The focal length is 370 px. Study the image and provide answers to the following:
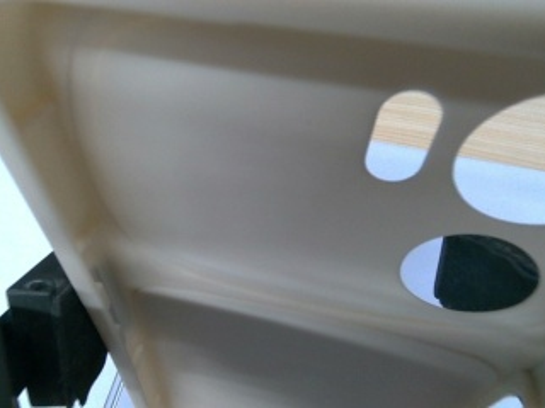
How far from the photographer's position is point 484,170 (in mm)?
229

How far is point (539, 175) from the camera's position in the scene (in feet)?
0.74

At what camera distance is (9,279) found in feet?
0.69

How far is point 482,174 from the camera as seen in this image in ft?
0.75

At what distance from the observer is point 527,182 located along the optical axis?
22.5 centimetres

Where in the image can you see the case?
(247, 221)

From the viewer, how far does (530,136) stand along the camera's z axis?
9.40 inches

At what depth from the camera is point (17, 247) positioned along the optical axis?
219 mm

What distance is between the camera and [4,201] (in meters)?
0.23
